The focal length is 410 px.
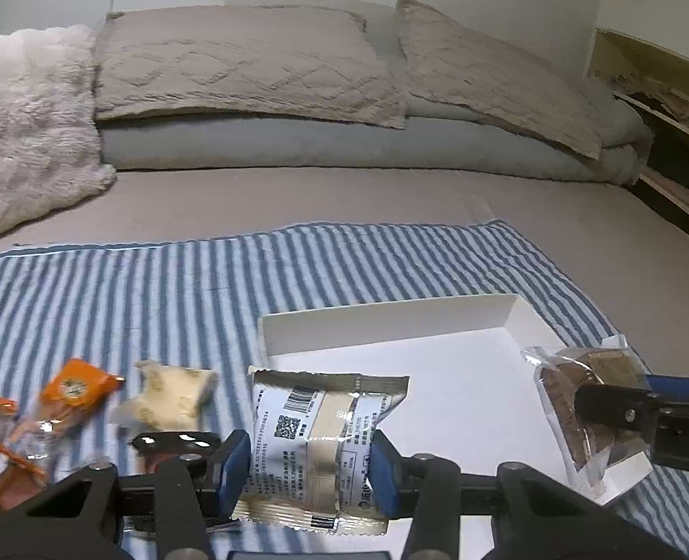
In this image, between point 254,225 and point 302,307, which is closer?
point 302,307

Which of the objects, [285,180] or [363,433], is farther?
[285,180]

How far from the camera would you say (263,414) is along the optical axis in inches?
5.19

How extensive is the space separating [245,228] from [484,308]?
38.1cm

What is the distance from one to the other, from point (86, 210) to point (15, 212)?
139 millimetres

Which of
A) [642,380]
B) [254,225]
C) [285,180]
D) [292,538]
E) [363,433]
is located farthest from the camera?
[285,180]

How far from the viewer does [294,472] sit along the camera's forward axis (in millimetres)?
124

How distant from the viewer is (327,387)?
0.14 metres

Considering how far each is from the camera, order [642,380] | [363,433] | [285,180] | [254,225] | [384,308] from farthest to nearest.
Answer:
[285,180]
[254,225]
[384,308]
[642,380]
[363,433]

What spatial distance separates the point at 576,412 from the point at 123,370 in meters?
0.39

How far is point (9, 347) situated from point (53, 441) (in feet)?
0.51

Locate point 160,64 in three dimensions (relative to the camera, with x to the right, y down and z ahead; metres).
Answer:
(-0.371, -0.475, 0.721)

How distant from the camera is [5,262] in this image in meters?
0.41

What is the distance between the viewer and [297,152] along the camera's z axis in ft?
2.94

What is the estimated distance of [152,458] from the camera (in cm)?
26.6

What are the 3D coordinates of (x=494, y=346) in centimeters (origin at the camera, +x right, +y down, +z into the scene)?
(18.6, 7.7, 47.9)

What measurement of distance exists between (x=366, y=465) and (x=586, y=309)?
550 mm

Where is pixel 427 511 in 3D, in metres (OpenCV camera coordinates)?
(0.018, 0.046, 0.072)

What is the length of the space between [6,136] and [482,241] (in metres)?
0.83

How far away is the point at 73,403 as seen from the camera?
0.947 feet

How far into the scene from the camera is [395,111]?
37.46 inches

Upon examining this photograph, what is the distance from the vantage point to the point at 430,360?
44.0 centimetres

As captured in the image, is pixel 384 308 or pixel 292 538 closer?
pixel 292 538
